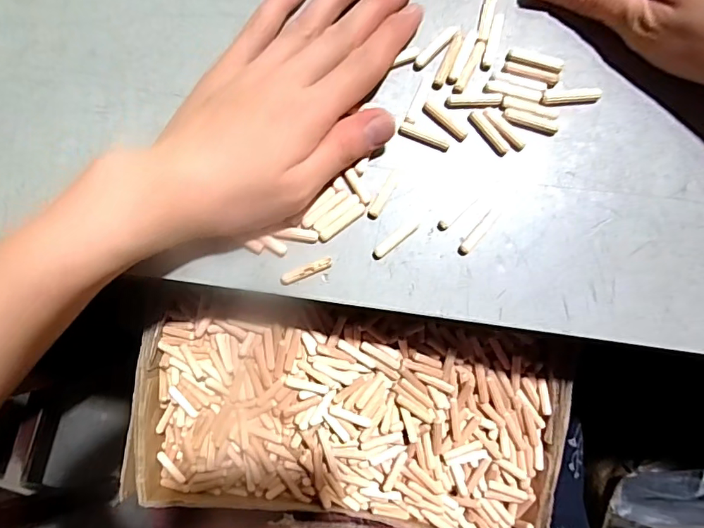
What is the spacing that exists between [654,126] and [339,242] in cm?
17.7

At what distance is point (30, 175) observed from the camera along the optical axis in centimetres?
27.3

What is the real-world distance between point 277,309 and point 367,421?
9.7 cm

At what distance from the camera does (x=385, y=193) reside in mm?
271

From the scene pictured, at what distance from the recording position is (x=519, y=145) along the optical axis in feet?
0.897

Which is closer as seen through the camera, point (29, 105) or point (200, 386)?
point (29, 105)

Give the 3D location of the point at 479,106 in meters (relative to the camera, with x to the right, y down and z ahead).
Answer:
(0.068, -0.086, 0.274)

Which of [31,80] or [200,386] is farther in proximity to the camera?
[200,386]

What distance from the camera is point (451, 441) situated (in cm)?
34.4

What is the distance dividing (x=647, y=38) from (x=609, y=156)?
0.189ft

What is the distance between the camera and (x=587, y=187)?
270 millimetres

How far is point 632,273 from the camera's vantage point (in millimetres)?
266

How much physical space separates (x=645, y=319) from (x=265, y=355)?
221 millimetres

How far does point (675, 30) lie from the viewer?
9.80 inches

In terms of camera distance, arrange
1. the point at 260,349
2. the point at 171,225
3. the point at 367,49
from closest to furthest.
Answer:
1. the point at 171,225
2. the point at 367,49
3. the point at 260,349

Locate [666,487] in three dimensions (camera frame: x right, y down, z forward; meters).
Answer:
(0.360, 0.258, 0.591)

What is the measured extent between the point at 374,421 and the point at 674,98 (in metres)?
0.252

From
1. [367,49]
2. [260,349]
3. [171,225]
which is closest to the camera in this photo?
[171,225]

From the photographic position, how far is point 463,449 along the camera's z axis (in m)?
0.343

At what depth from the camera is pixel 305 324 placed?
0.322 metres

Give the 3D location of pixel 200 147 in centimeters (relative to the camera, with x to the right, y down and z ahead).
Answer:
(-7.5, -5.7, 23.3)

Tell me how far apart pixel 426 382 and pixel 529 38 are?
0.717 ft
